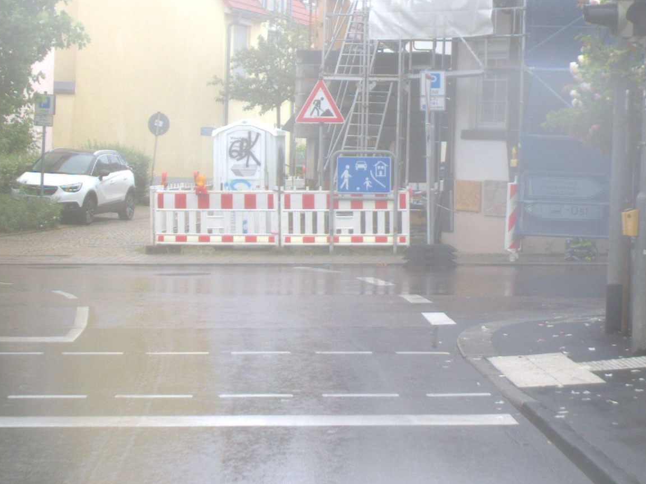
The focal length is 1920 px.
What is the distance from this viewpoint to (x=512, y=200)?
31437 millimetres

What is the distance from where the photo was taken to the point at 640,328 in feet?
52.6

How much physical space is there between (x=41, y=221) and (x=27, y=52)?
3573 millimetres

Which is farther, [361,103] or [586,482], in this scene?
[361,103]

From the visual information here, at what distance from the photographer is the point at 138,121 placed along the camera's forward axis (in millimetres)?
57946

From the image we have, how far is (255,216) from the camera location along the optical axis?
3192 cm

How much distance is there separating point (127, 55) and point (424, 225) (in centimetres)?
2488

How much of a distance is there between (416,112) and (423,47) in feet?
11.1

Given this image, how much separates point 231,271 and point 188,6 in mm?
26608

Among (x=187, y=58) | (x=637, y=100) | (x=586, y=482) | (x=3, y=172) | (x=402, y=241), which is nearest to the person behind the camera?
(x=586, y=482)

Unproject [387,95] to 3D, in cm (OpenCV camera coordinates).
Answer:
(109, -246, 3239)

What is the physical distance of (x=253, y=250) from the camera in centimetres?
3266

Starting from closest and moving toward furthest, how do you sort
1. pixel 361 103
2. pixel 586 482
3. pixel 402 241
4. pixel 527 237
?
1. pixel 586 482
2. pixel 527 237
3. pixel 402 241
4. pixel 361 103

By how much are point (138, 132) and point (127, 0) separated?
13.1 feet

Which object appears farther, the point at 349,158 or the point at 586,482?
the point at 349,158

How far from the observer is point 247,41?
5764cm

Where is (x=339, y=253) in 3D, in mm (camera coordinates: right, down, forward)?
(279, 184, 31715)

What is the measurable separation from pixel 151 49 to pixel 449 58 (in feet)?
87.7

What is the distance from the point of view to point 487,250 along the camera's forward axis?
105 ft

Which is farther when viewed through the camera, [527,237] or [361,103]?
[361,103]

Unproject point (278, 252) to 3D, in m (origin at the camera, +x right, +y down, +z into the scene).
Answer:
(-0.74, 0.18, 31.96)

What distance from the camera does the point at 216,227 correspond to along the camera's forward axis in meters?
32.0

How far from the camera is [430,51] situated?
32327 millimetres
